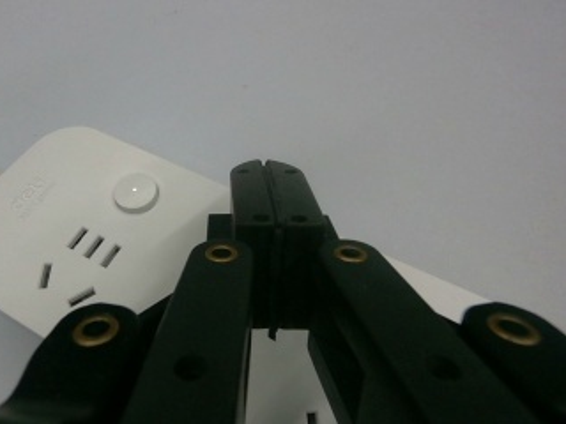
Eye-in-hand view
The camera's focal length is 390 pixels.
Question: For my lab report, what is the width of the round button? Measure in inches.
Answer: 0.6 in

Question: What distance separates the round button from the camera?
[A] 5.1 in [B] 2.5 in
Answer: A

